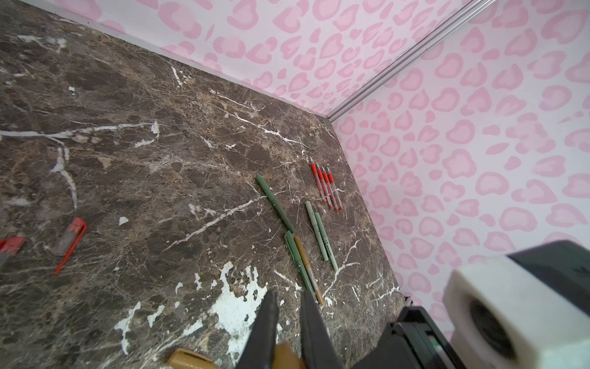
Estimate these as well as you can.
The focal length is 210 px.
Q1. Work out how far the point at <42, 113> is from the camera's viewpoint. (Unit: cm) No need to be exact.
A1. approximately 24 cm

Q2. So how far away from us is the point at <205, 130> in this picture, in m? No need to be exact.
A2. approximately 0.39 m

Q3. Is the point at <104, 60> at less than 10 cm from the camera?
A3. no

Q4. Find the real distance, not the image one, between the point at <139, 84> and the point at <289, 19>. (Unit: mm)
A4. approximately 336 mm

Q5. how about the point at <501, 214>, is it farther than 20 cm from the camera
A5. yes

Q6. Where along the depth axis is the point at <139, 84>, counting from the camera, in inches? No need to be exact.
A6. approximately 13 in

